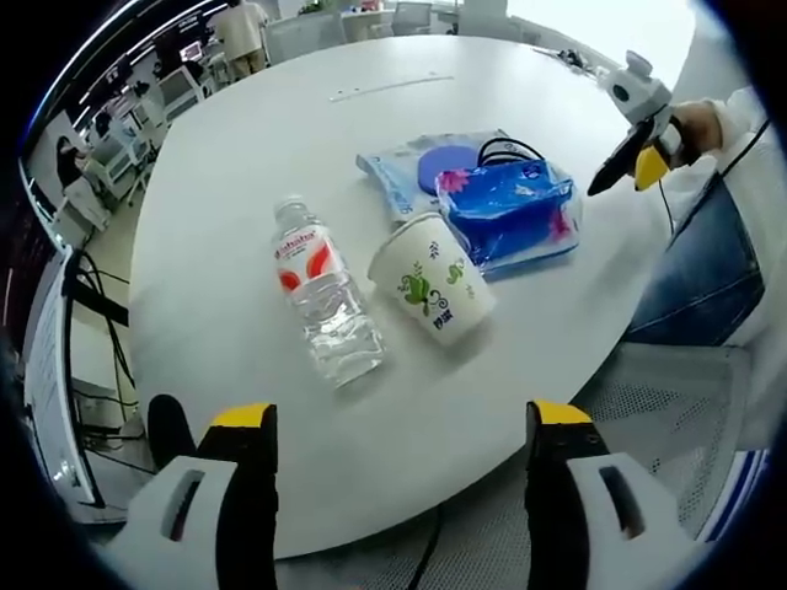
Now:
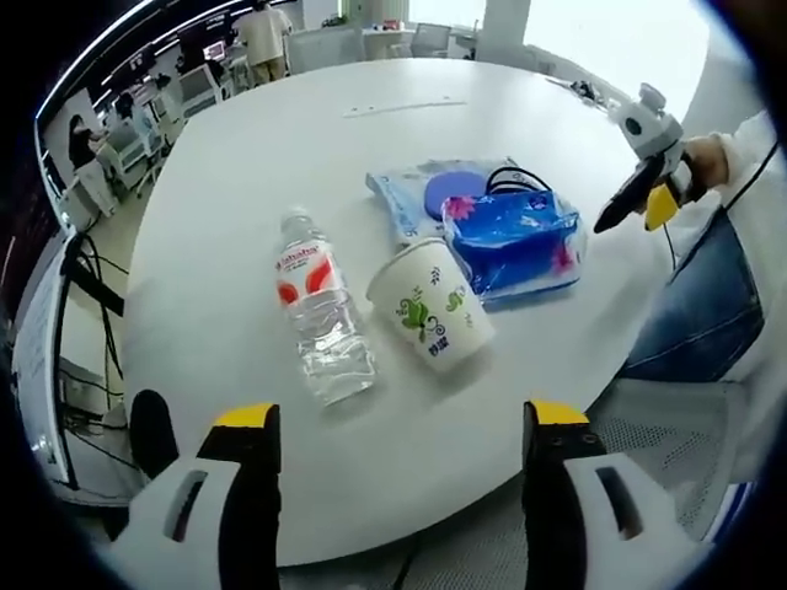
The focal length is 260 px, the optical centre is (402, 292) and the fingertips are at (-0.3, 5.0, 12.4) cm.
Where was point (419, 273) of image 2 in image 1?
[418, 249]
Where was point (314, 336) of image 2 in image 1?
[319, 320]
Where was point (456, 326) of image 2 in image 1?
[458, 298]
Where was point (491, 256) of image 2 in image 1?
[488, 227]
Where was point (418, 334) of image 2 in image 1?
[422, 309]
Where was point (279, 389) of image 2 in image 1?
[288, 377]
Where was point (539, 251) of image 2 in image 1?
[535, 219]
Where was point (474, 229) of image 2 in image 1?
[470, 201]
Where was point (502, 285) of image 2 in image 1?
[501, 255]
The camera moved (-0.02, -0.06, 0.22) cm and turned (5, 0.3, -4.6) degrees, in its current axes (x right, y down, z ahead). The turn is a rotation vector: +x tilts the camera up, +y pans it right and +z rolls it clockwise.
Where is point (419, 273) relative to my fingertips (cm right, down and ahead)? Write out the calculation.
Same point in image 1: (418, 249)
Lens distortion: small
Without the rotation = (418, 249) rotated by (-5, -0.3, 4.6) degrees = (419, 273)
Parallax in x = 419 - 419 = 0 px, too small to triangulate
Depth by eye ≈ 17.2 cm
Right of the camera = (x - centre x) · depth / focal length = (419 - 402) · 17.2 / 260 = 1.1 cm
Down from the camera = (y - centre y) · depth / focal length = (273 - 292) · 17.2 / 260 = -1.3 cm
From the fingertips = (right, down, depth) - fingertips = (1.1, -1.3, 17.2) - (-0.3, 5.0, 12.4) = (1.4, -6.3, 4.8) cm
Between the fingers? no
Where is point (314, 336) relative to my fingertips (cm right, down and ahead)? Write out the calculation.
Same point in image 1: (319, 320)
Lens distortion: small
Without the rotation = (319, 320) rotated by (-5, -0.3, 4.6) degrees = (314, 336)
Parallax in x = 314 - 314 = 0 px, too small to triangulate
Depth by eye ≈ 16.8 cm
Right of the camera ≈ -6.0 cm
Down from the camera ≈ 3.0 cm
From the fingertips = (right, down, depth) - fingertips = (-6.0, 3.0, 16.8) - (-0.3, 5.0, 12.4) = (-5.7, -2.0, 4.4) cm
Between the fingers? no
